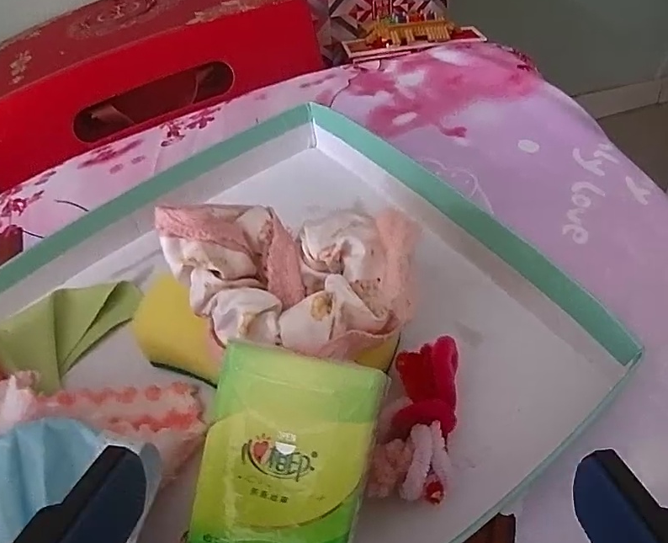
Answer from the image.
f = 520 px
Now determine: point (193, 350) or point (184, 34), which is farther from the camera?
point (184, 34)
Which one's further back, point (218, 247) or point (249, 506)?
point (218, 247)
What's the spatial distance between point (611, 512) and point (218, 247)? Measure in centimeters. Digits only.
14.2
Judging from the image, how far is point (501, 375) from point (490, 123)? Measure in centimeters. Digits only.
19.0
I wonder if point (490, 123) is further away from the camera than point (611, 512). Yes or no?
Yes
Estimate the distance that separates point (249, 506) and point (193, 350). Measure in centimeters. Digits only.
7.0
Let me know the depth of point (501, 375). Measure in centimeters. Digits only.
19.8
